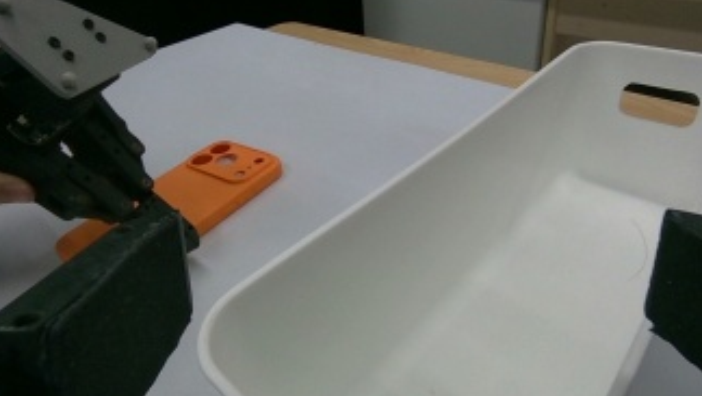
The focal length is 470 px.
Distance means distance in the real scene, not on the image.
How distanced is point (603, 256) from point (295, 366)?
0.183 metres

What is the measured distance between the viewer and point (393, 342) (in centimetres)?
21.6

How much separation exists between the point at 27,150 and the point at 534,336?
263 mm

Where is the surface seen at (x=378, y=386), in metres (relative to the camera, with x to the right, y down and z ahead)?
(0.012, 0.083, 0.208)

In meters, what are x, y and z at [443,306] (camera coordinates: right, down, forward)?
(0.047, 0.055, 0.236)

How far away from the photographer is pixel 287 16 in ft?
4.755

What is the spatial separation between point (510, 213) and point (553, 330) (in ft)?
0.242

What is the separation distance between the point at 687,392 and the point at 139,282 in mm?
223

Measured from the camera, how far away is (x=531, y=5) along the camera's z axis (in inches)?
53.87

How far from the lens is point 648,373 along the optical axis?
20.1 centimetres

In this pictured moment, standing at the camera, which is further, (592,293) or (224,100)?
(224,100)

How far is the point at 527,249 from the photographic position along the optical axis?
267mm

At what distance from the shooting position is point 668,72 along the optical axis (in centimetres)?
25.2

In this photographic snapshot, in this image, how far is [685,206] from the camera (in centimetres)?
27.3

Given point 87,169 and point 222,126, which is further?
point 222,126

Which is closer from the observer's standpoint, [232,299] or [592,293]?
[232,299]

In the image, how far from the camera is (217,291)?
275 mm

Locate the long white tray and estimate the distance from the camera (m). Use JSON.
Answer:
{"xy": [382, 195], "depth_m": 0.174}

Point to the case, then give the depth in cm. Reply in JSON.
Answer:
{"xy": [224, 167], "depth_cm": 36.0}
